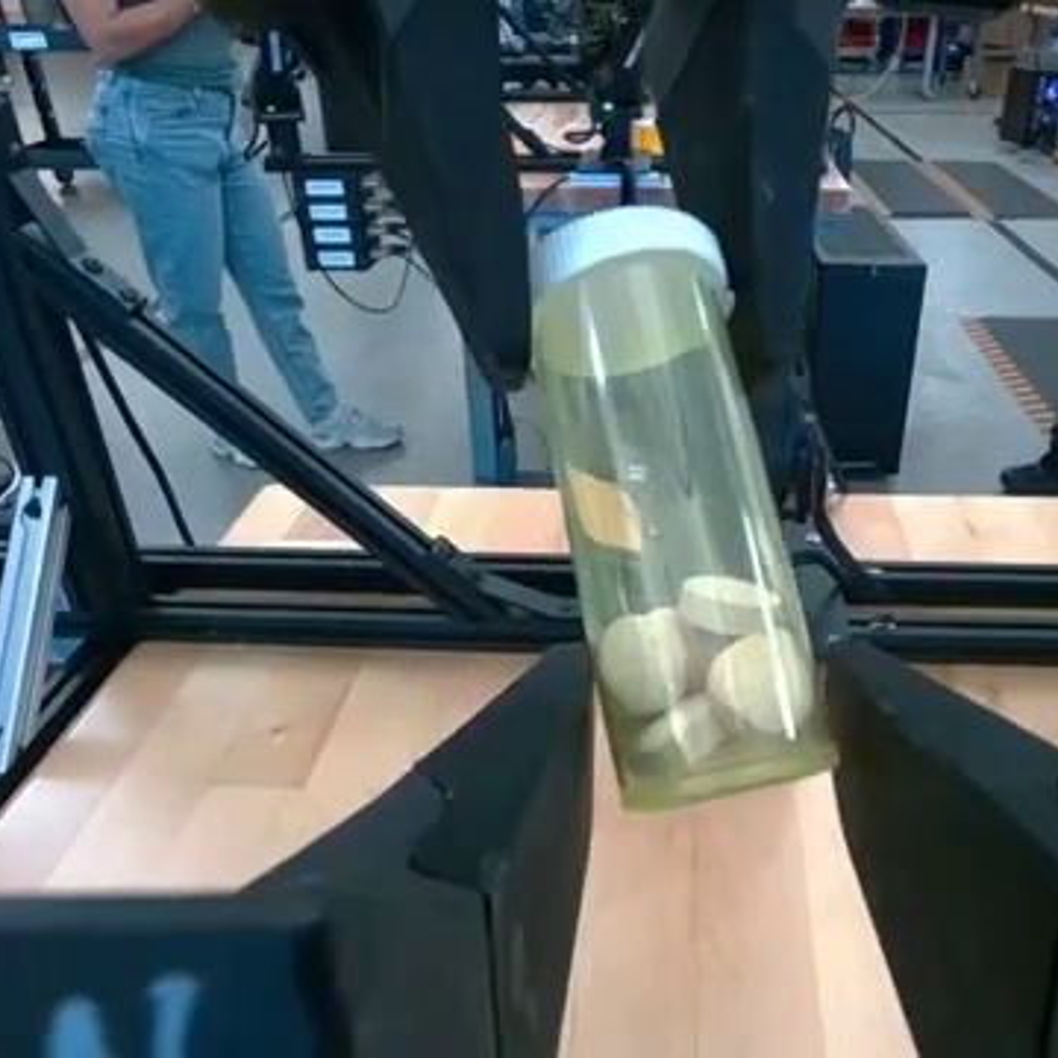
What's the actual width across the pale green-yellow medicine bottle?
23 millimeters
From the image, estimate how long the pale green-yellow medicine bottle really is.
66 millimeters
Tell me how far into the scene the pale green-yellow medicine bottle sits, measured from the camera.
99 millimeters
